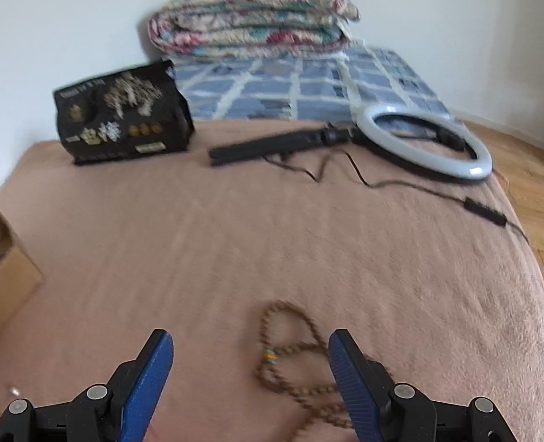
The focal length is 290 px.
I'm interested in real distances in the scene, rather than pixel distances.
distance from the spot at (122, 438) to the spot at (214, 56) is roughly 1113 mm
The depth of the spot at (290, 137) exceeds that of the spot at (181, 350) by 195 mm.
The distance from the camera to the spot at (304, 127) is 465 mm.
The estimated depth of the spot at (94, 108) from the camera is 384 mm.
The spot at (168, 222) has a depth from the camera of 321 mm.
Measured from the camera, the closer of the spot at (122, 438) and the spot at (214, 56) is the spot at (122, 438).
The spot at (290, 137) and the spot at (181, 350) are 314 mm apart.
